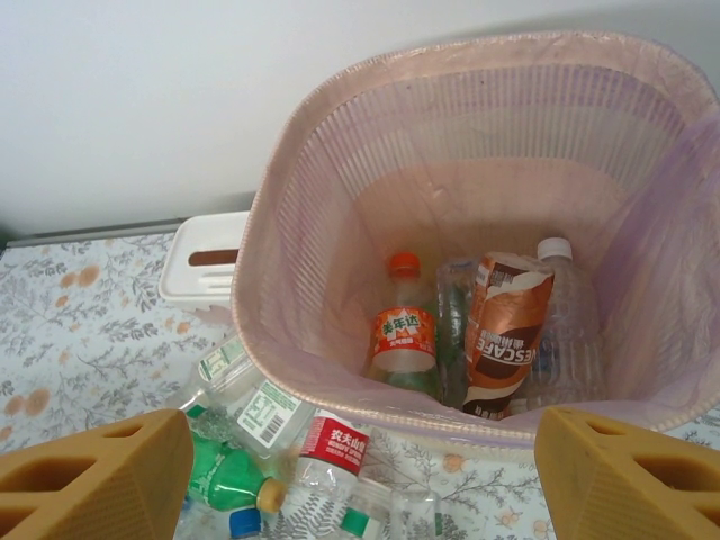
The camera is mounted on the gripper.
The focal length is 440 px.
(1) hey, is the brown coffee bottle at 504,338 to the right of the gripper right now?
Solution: Yes.
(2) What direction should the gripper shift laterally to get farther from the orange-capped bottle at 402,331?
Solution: Left.
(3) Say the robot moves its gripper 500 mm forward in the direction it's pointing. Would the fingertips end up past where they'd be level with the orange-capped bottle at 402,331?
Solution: Yes.
